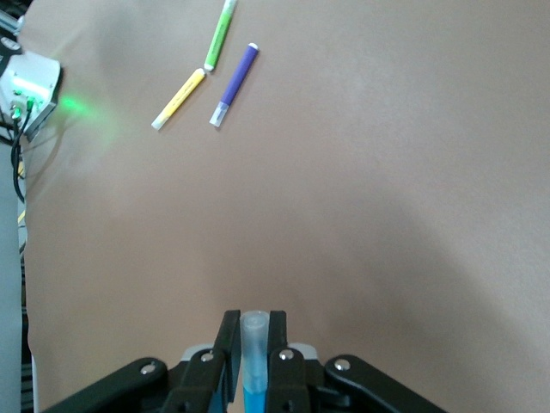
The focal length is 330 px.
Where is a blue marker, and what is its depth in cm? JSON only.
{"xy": [251, 52], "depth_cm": 48.8}
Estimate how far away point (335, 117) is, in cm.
39.1
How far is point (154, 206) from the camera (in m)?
0.544
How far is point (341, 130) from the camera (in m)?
0.383
